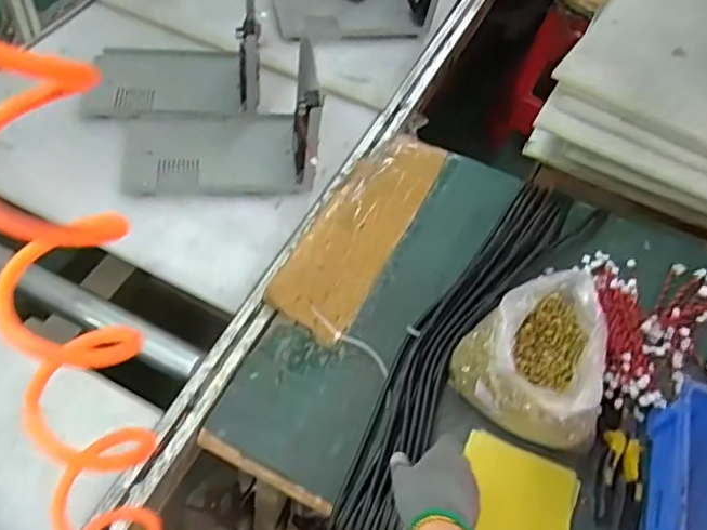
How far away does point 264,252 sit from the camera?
0.858 m

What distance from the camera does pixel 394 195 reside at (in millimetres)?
946

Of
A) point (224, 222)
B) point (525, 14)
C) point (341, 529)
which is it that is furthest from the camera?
point (525, 14)

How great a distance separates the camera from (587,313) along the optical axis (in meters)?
0.707

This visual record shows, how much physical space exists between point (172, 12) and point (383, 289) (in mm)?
764

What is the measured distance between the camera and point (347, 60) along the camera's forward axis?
3.589 feet

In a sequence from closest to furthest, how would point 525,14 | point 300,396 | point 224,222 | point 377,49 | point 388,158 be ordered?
point 300,396
point 224,222
point 388,158
point 377,49
point 525,14

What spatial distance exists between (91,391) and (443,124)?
1914 mm

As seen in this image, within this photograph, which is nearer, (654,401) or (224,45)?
(654,401)

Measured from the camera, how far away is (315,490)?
2.244 feet

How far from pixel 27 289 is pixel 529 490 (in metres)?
0.642

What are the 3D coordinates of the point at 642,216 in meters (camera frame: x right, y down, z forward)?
(0.478, -0.080, 1.057)

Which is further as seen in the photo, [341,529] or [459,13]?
[459,13]

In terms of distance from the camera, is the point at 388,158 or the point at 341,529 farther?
the point at 388,158

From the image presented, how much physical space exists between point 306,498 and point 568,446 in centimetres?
30.2

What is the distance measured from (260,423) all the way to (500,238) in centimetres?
43.9

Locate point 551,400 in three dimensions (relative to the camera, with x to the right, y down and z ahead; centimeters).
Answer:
(20.7, 14.2, 66.0)

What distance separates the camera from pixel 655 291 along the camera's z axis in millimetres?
900

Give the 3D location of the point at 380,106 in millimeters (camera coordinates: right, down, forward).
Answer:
(45, -270, 1051)

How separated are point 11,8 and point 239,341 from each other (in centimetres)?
71.8

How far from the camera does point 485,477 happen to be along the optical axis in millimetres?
728

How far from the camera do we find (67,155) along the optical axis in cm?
91.4

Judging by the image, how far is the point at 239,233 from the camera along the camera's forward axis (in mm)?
874
